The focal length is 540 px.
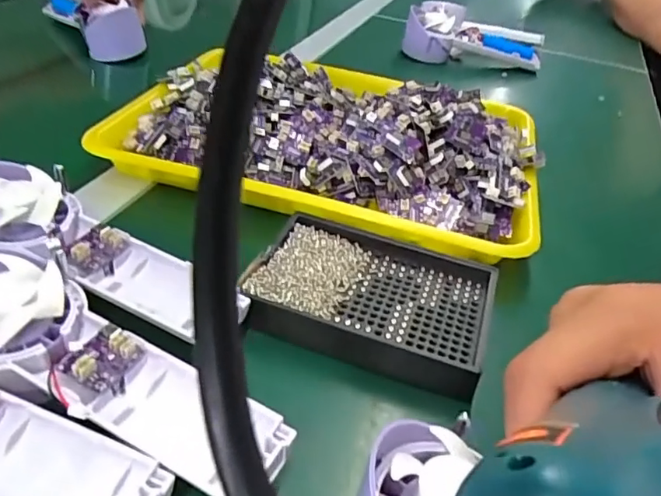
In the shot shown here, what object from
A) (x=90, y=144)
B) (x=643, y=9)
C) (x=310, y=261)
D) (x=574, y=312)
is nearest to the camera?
(x=574, y=312)

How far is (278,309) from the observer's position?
29.3 cm

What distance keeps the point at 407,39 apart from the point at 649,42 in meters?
0.44

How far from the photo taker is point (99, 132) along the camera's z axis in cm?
40.0

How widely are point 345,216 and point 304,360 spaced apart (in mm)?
105

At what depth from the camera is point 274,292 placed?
0.31 meters

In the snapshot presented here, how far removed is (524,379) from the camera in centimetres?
19.0

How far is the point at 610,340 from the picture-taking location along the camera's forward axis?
0.617ft

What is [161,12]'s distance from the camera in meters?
2.06

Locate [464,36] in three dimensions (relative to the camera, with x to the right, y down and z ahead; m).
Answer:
(0.169, -0.268, 0.687)

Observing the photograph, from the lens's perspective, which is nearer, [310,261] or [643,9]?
[310,261]

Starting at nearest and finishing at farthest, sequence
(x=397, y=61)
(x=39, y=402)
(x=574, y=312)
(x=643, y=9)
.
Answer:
(x=574, y=312) → (x=39, y=402) → (x=397, y=61) → (x=643, y=9)

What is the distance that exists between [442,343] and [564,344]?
111 mm

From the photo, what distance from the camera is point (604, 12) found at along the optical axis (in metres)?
1.05

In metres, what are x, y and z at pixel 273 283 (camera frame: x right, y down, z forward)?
(-0.033, 0.020, 0.312)

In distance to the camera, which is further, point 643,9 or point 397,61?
point 643,9

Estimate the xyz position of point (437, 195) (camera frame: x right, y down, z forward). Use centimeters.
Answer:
(8.0, -3.9, 40.6)

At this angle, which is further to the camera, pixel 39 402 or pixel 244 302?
pixel 244 302

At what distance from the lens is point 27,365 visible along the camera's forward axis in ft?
0.80

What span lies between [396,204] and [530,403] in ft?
0.74

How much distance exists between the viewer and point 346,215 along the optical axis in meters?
0.36

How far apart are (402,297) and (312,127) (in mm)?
178

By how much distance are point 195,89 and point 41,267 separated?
22.6cm
